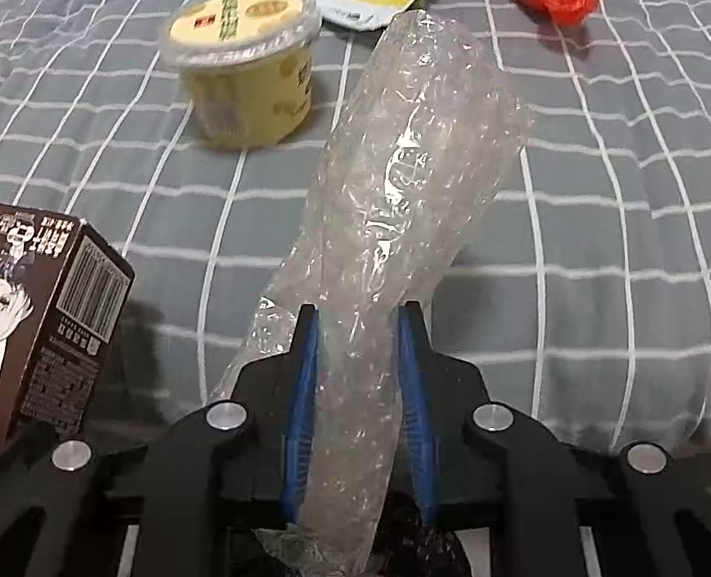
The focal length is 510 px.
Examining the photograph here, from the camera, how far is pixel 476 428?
0.257ft

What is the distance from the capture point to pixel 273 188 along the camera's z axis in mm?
243

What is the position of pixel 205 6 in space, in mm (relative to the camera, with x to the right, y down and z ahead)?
(-86, -155, 242)

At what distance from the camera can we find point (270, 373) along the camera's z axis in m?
0.092

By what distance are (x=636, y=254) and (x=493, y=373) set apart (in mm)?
90

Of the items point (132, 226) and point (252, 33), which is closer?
point (252, 33)

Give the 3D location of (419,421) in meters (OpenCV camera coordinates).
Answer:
(0.011, 0.023, 0.082)

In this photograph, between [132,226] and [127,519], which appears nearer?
[127,519]

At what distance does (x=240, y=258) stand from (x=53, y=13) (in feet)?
1.268

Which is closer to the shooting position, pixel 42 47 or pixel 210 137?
pixel 210 137

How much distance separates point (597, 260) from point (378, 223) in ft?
0.463

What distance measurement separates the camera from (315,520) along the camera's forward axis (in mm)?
114

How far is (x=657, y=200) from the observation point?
22.4cm

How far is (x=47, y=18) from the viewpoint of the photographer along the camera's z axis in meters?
0.377

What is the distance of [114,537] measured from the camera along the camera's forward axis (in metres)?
0.066

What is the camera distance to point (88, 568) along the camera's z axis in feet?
0.182

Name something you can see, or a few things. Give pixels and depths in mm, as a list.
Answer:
- yellow lidded cup [240, 65]: 210 mm
- bed [678, 155]: 237 mm

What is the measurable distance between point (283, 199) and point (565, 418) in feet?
0.549
